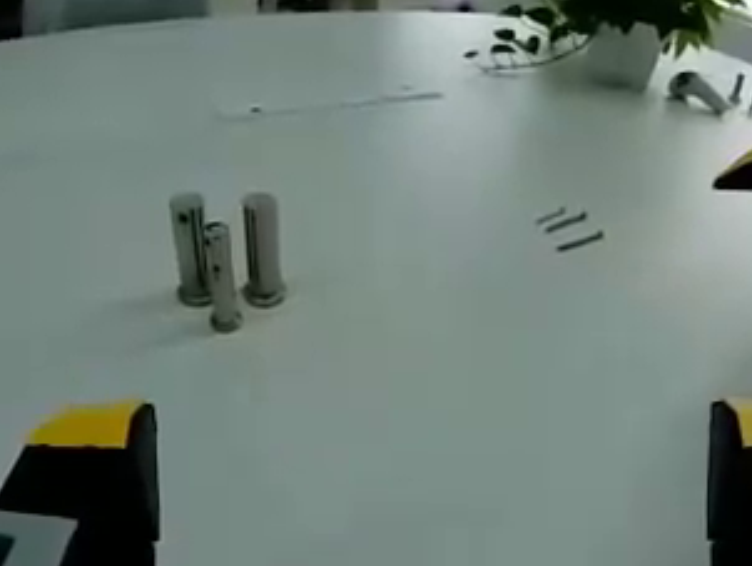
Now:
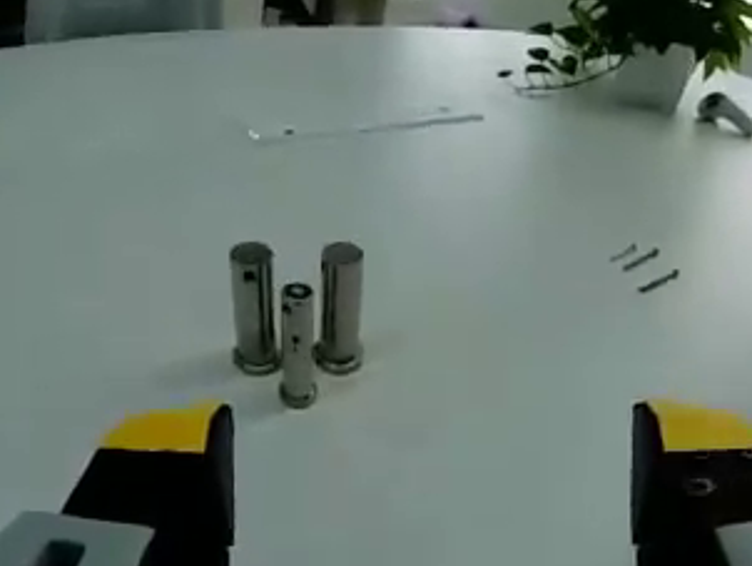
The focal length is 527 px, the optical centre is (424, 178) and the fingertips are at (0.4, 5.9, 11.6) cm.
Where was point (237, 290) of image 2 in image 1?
[177, 234]
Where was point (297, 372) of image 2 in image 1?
[223, 301]
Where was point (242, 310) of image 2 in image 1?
[181, 252]
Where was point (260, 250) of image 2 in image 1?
[193, 198]
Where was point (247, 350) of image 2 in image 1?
[187, 286]
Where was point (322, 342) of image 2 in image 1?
[250, 282]
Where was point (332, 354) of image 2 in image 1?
[258, 290]
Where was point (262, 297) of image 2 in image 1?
[196, 239]
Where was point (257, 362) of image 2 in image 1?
[195, 295]
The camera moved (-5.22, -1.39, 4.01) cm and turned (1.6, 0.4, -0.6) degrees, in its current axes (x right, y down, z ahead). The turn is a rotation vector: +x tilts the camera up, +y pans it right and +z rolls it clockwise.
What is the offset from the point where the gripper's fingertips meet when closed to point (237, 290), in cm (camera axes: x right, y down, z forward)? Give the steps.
In image 1: (177, 234)
Lens distortion: too large to triangulate
Estimated depth: about 21.8 cm
Right of the camera: about -8.2 cm
Down from the camera: about 4.9 cm
From the fingertips = (right, down, depth) - fingertips = (-8.2, 4.9, 21.8) - (0.4, 5.9, 11.6) = (-8.6, -1.0, 10.2) cm
If I closed now, would that point be between the fingertips? no
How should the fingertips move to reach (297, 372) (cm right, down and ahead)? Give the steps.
In image 1: (223, 301)
Lens distortion: too large to triangulate
Estimated depth: about 21.4 cm
Right of the camera: about -5.6 cm
Down from the camera: about 8.5 cm
From the fingertips = (right, down, depth) - fingertips = (-5.6, 8.5, 21.4) - (0.4, 5.9, 11.6) = (-6.0, 2.6, 9.8) cm
If I closed now, would that point be between the fingertips? no
